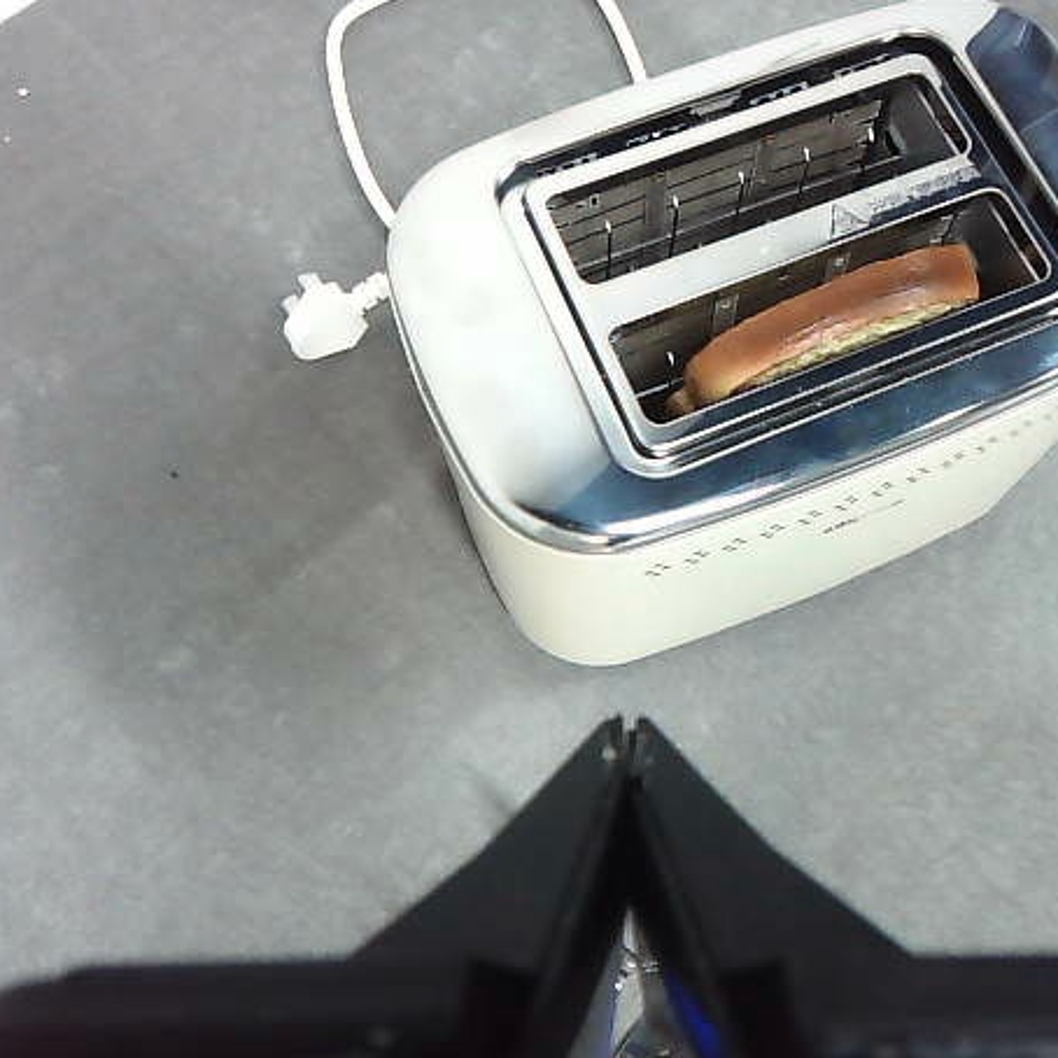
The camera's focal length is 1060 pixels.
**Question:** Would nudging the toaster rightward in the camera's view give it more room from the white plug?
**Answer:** yes

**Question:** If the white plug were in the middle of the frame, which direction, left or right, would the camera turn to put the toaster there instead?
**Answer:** right

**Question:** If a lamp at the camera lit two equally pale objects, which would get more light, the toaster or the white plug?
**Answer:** the toaster

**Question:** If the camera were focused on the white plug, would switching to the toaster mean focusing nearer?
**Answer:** yes

